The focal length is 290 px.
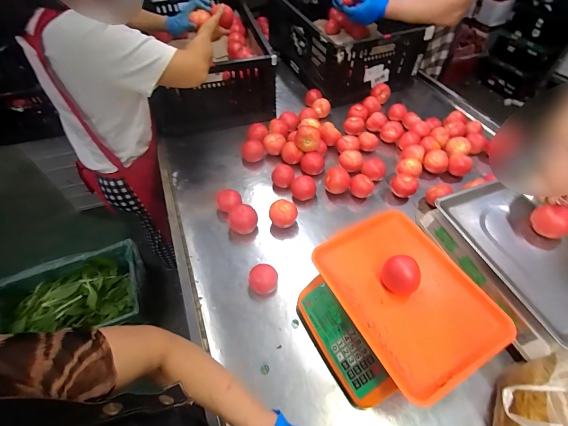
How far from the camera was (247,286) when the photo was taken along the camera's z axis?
0.66m

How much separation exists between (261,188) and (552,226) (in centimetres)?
66.3

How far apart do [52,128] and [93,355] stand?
1.52 m

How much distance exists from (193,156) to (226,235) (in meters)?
0.33

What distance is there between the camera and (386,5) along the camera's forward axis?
40.01 inches

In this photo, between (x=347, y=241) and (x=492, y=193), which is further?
(x=492, y=193)

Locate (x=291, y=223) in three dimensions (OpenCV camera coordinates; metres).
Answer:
(0.018, 0.025, 0.730)

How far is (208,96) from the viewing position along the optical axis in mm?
957

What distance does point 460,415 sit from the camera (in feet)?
1.65

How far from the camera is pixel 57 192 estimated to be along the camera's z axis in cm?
195.1

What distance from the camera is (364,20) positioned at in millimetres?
1054

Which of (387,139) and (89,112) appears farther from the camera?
(387,139)

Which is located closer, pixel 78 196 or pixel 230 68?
pixel 230 68

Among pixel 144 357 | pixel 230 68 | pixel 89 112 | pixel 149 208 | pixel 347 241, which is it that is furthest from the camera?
pixel 149 208

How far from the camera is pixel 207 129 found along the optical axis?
1.02 meters

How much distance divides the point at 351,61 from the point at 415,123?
0.30 meters

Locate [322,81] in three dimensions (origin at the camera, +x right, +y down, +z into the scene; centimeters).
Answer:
(14.1, -48.3, 107.3)

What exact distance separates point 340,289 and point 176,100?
0.80m

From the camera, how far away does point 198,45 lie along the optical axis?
80.7cm

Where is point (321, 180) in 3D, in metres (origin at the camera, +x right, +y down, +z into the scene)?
(0.114, -0.098, 0.889)

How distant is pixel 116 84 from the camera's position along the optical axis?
714 millimetres

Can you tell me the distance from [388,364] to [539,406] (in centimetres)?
22.9

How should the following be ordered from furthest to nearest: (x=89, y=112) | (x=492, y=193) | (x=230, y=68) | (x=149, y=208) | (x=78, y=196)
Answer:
1. (x=78, y=196)
2. (x=149, y=208)
3. (x=230, y=68)
4. (x=89, y=112)
5. (x=492, y=193)
